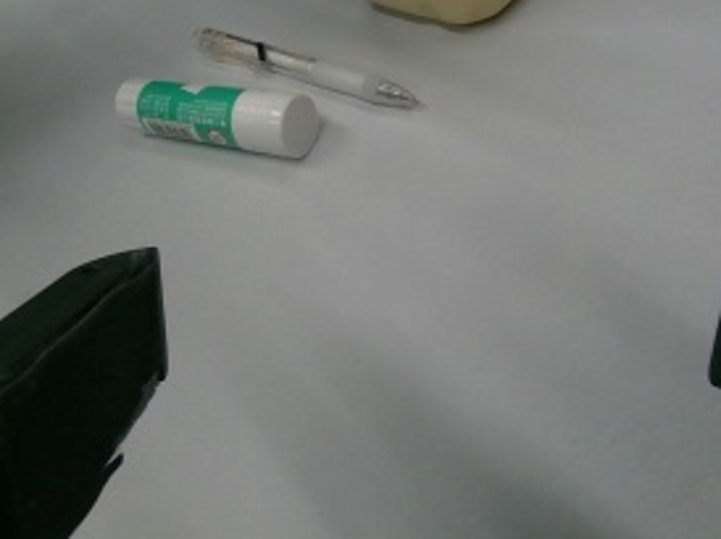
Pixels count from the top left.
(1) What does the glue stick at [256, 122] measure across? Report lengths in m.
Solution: 0.023 meters
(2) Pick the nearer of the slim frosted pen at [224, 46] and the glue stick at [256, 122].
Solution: the glue stick
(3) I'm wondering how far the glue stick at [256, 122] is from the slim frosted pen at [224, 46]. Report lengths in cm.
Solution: 8.9 centimeters
